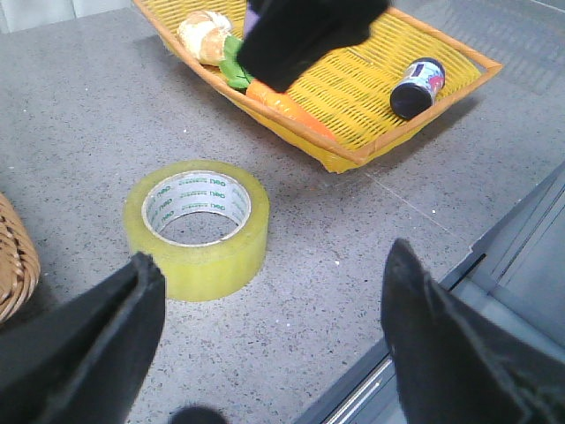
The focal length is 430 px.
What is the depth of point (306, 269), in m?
0.358
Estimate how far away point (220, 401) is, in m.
0.279
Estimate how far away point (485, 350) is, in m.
0.073
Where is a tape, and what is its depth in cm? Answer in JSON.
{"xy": [198, 227], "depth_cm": 38.5}
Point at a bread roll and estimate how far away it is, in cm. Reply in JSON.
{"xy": [206, 35], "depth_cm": 52.1}
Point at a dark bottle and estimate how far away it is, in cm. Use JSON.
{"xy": [418, 87], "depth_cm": 47.8}
